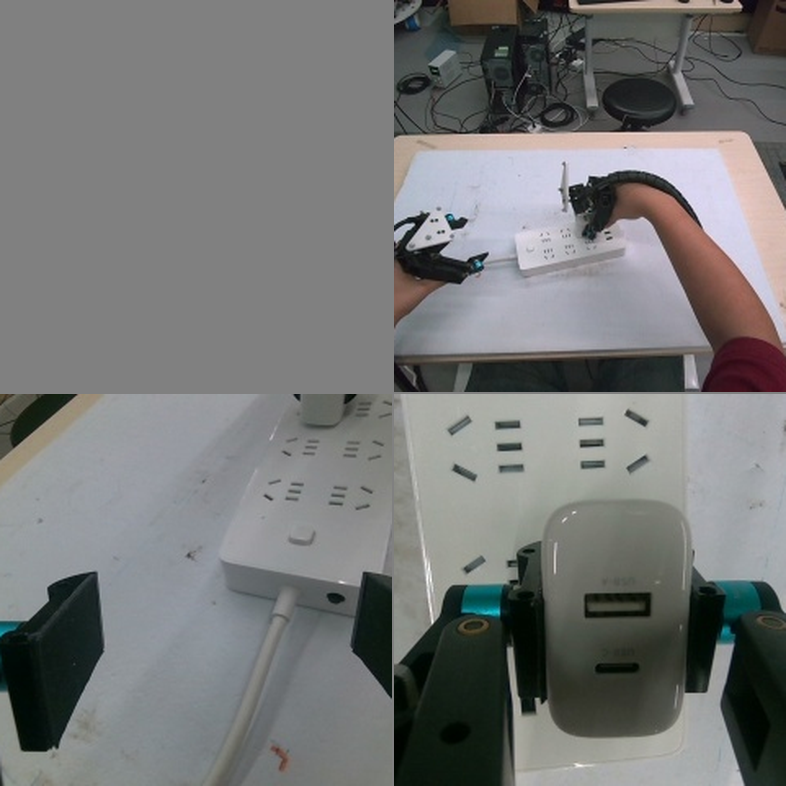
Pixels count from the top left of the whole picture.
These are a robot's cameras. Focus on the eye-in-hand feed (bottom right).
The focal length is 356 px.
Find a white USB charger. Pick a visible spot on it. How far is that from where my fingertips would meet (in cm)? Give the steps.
Where the fingertips would meet: pixel (601, 610), depth ≈ 11.2 cm
White USB charger: pixel (612, 618), depth ≈ 8.8 cm
Ahead = object depth − fingertip depth = 8.8 − 11.2 = -2.4 cm
Right of the fingertips ≈ 0.1 cm
Down from the fingertips ≈ 0.1 cm
Total distance = √(ahead² + right² + down²) = √((-2.4)² + 0.1² + 0.1²) = 2.4 cm
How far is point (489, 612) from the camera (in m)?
0.09
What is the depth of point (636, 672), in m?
0.09
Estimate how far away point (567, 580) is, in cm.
8.7
